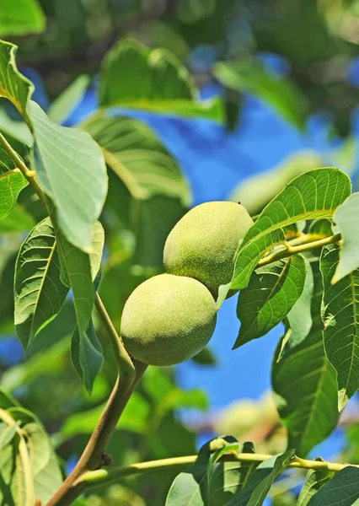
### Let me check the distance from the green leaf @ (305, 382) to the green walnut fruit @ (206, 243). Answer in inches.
5.7 inches.

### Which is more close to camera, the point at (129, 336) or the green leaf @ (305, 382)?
The point at (129, 336).

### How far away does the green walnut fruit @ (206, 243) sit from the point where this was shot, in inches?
21.4 inches.

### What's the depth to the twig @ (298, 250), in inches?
21.5 inches.

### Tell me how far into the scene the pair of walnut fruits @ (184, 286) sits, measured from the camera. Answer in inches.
20.9 inches.

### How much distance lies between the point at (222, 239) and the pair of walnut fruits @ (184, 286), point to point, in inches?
1.2 inches.

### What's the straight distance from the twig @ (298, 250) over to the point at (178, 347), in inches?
3.0 inches.

